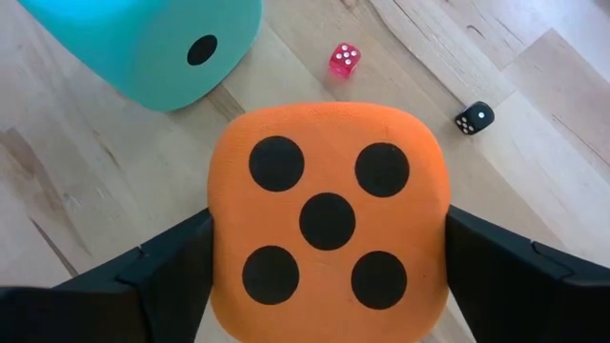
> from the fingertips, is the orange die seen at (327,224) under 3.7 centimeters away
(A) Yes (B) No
A
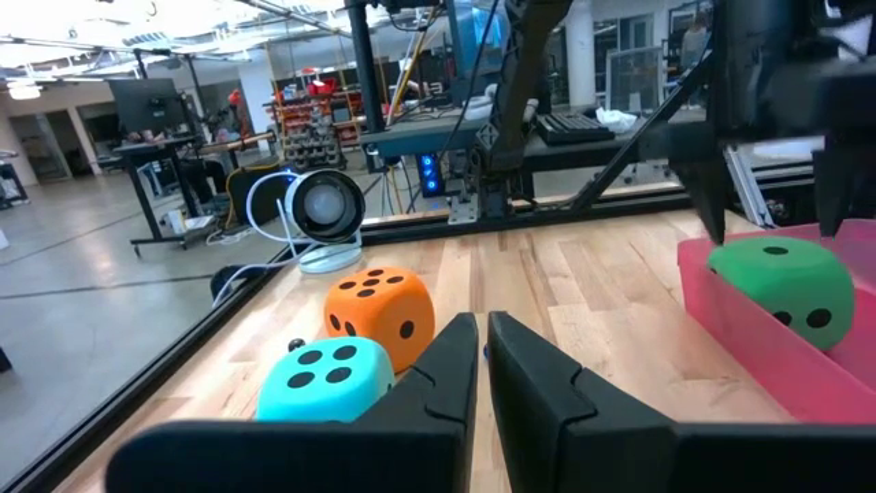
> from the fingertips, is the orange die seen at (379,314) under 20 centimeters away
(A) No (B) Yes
A
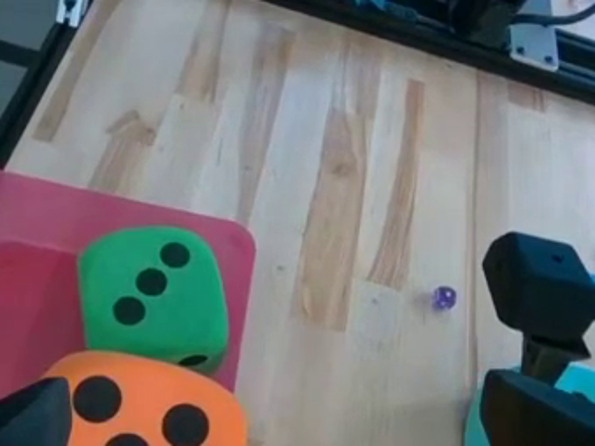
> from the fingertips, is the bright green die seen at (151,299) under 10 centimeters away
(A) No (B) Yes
A
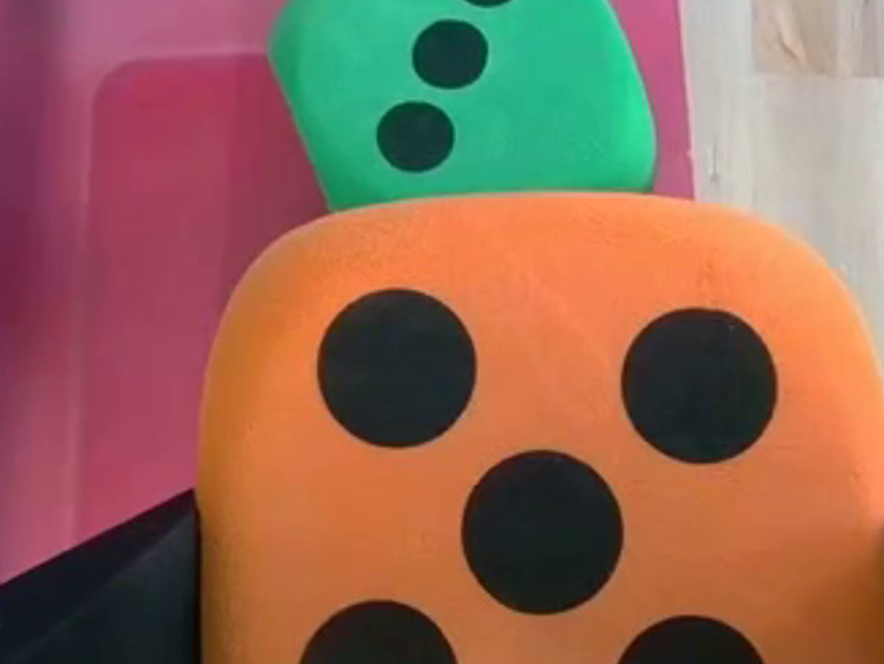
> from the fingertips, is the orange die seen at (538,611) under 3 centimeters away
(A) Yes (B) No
A
